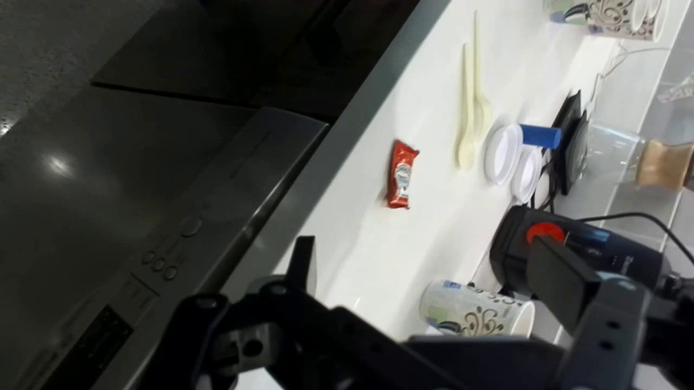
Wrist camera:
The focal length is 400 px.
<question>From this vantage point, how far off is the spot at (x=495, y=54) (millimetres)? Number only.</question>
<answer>490</answer>
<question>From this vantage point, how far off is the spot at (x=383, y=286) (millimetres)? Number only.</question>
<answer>423</answer>
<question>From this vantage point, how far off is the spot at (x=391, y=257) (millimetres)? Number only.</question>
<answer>423</answer>
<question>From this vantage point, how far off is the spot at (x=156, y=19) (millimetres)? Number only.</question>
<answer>882</answer>
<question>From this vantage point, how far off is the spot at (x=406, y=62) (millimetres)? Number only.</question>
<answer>373</answer>
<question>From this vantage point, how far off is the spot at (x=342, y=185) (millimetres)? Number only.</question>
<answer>337</answer>
